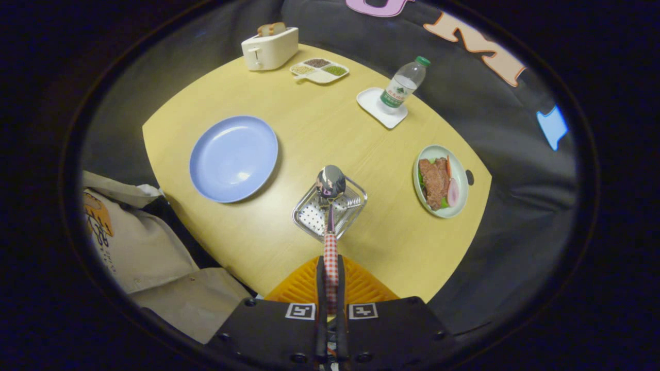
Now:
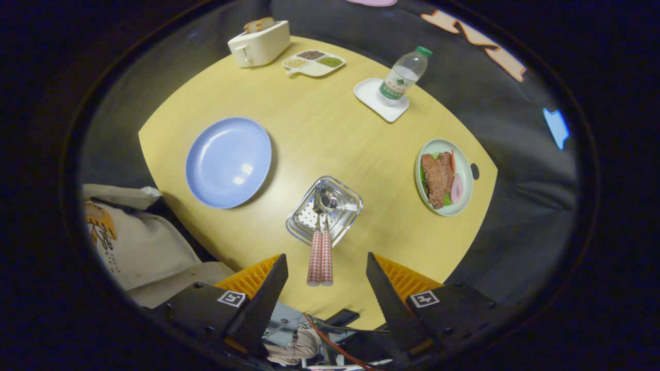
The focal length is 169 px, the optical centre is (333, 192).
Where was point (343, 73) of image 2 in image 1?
[347, 82]
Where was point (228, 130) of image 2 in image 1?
[236, 127]
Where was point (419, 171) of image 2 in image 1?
[417, 174]
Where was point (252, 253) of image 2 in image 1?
[250, 251]
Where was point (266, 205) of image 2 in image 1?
[269, 202]
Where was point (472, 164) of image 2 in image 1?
[467, 170]
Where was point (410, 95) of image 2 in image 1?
[408, 104]
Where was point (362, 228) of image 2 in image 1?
[363, 228]
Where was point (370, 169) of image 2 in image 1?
[371, 171]
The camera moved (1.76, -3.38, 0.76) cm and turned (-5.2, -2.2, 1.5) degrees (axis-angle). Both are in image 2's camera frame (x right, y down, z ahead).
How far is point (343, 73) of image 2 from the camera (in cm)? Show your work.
In image 1: (347, 82)
Lens distortion: too large to triangulate
Depth by eye ≈ 36.2 cm
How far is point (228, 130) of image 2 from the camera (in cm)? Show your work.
In image 1: (236, 127)
Lens distortion: too large to triangulate
Depth by eye ≈ 30.9 cm
